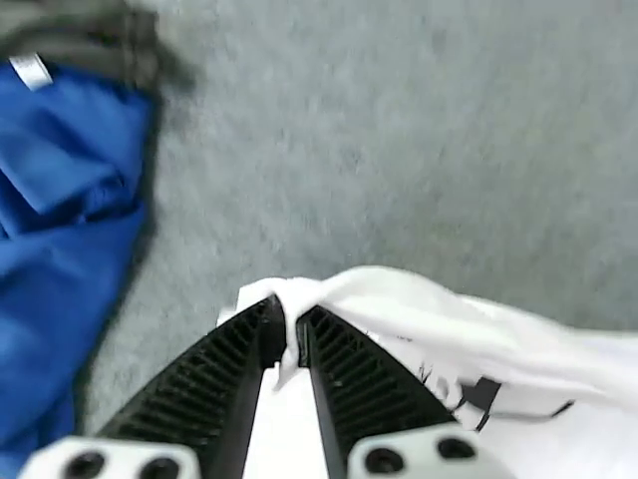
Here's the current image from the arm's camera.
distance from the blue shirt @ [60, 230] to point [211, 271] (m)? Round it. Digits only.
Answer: 0.08
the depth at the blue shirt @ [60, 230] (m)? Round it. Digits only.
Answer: 0.23
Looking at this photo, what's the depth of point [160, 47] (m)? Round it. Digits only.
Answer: 0.28
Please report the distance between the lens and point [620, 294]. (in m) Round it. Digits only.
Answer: 0.27
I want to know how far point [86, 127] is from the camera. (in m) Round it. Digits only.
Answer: 0.24
